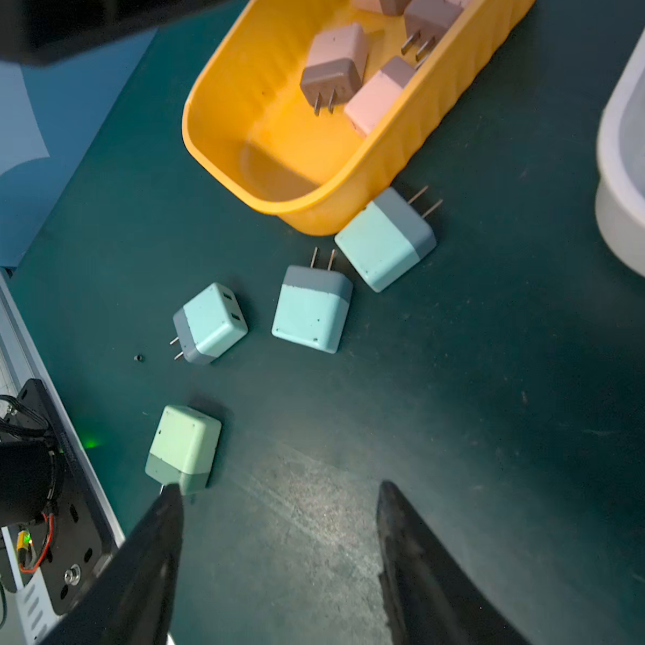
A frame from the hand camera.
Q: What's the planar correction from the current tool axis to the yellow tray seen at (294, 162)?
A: Shift 1.3 centimeters right and 5.5 centimeters up.
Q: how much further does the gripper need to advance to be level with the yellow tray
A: The yellow tray is 24.8 centimeters ahead.
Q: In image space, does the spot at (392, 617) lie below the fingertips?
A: Yes.
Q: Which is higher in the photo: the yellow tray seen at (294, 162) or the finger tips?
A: The yellow tray seen at (294, 162) is higher in the photo.
